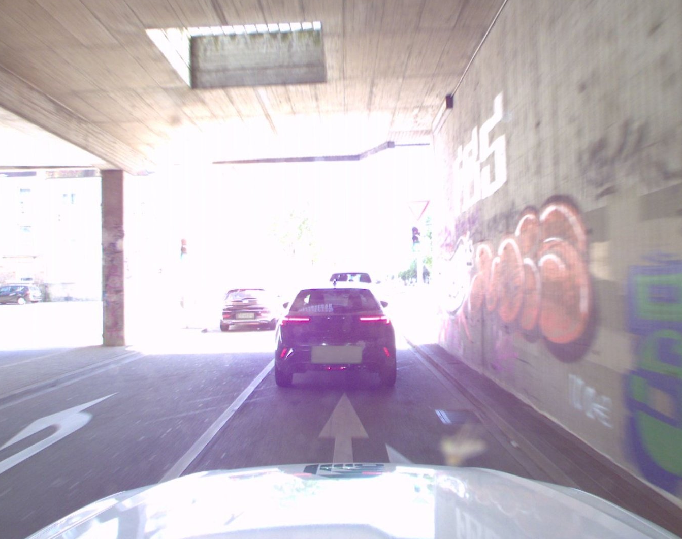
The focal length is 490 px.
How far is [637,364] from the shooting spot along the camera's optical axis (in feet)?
11.5

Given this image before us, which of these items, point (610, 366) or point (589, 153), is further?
point (589, 153)

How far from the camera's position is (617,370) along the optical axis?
12.3ft

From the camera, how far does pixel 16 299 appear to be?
40.1m

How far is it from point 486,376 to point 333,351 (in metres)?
2.29

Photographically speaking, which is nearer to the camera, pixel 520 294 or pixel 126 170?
pixel 520 294

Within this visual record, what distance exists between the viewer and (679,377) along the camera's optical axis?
3038 mm

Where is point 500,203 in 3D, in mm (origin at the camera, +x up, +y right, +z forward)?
(850, 2108, 6495)

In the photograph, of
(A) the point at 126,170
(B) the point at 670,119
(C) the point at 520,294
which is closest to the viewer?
(B) the point at 670,119

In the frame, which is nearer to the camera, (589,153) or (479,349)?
(589,153)

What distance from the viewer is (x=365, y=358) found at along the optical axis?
22.0 feet

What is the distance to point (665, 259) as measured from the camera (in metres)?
3.17

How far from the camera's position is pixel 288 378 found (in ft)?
21.9

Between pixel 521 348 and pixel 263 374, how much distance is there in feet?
13.9

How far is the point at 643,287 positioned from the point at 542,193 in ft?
6.41

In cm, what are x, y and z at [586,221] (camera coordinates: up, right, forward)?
(40, 208, 419)

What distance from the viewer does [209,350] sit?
10985 mm

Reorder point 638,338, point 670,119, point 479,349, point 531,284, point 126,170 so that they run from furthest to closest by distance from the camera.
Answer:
point 126,170 > point 479,349 > point 531,284 > point 638,338 > point 670,119

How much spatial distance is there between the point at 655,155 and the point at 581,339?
1.71 m

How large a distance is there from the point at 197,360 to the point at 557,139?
7.49 m

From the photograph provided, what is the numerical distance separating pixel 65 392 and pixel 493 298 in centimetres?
616

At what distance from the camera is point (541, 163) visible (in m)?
5.14

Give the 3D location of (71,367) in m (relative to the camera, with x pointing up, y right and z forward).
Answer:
(-1.65, -4.58, 8.33)
